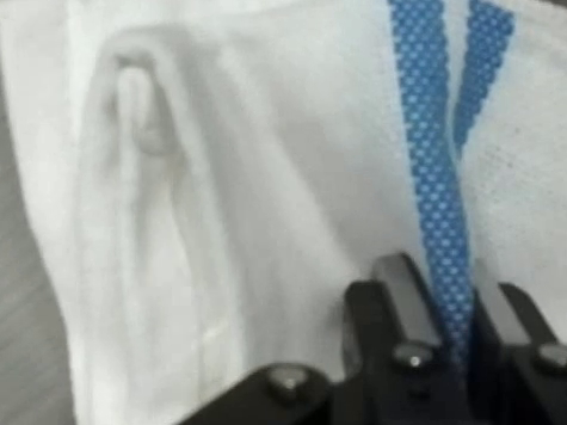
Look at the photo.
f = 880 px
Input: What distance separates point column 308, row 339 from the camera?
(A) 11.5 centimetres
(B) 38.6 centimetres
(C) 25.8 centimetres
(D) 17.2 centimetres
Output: (D) 17.2 centimetres
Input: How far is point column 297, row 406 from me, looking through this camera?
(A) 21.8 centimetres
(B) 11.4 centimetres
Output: (B) 11.4 centimetres
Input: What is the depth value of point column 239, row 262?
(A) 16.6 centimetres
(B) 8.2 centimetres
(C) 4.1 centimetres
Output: (A) 16.6 centimetres
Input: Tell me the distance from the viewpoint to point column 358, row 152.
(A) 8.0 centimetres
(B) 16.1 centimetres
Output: (B) 16.1 centimetres
